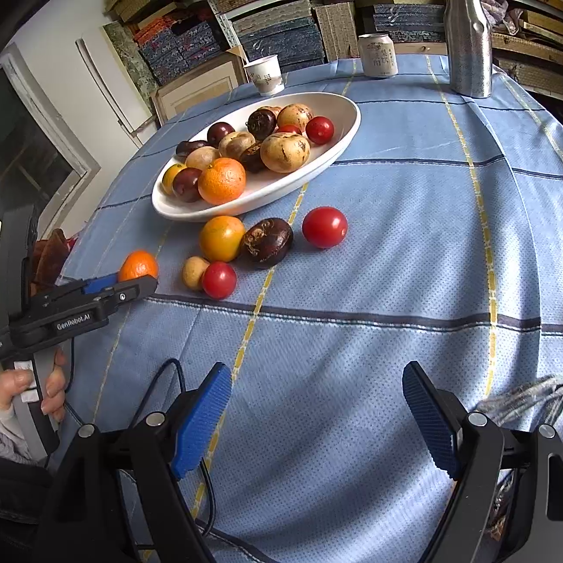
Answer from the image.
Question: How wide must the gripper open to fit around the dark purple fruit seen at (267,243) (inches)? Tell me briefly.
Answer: It measures about 1.5 inches.

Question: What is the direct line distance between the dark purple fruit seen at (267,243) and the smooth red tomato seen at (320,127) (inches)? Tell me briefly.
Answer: Roughly 5.8 inches in a straight line.

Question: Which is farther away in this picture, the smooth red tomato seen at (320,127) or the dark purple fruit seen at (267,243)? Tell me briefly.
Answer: Farther: the smooth red tomato

